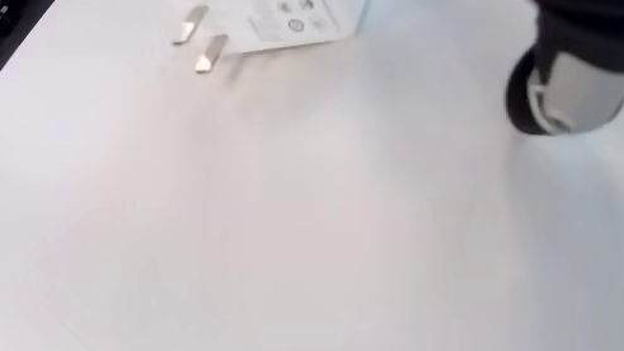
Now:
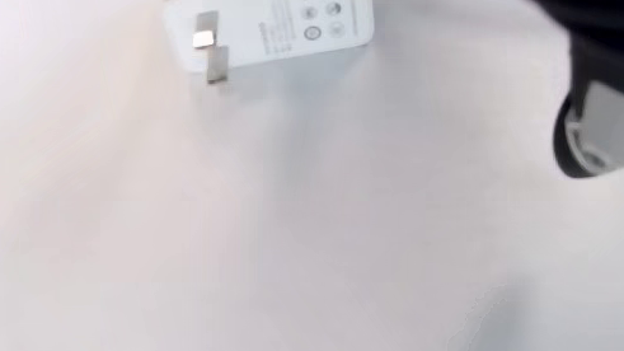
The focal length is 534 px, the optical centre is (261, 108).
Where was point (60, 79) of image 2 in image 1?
[327, 74]
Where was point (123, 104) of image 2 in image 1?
[445, 55]
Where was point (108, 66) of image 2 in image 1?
[385, 33]
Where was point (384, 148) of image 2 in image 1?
out of view
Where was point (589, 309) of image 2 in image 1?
out of view
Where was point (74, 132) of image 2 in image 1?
[401, 113]
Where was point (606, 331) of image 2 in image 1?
out of view
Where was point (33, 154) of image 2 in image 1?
[359, 164]
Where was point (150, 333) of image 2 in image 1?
out of view
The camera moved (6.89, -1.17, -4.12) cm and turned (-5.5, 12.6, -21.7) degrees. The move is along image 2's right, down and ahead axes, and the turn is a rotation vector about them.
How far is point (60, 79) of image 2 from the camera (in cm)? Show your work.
Match in image 1: (327, 74)
Lens distortion: too large to triangulate
Depth by eye: about 19.5 cm
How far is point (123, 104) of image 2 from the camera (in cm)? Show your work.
Match in image 1: (445, 55)
Lens distortion: too large to triangulate
Depth by eye: about 17.6 cm
